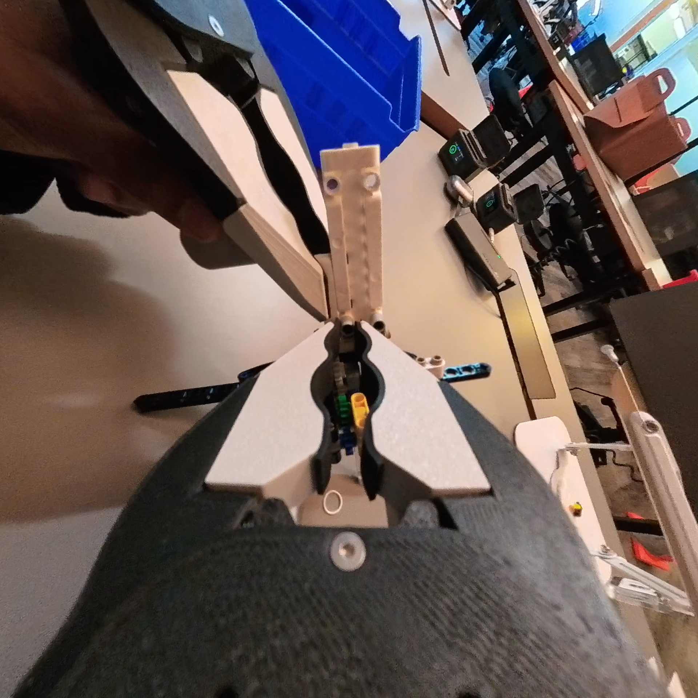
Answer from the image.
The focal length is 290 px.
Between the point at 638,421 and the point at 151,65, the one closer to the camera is the point at 151,65.
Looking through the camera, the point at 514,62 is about 2466 millimetres away.
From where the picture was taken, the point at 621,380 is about 313 millimetres away.
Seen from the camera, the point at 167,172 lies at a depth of 111 millimetres.
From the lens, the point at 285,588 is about 45 millimetres away.
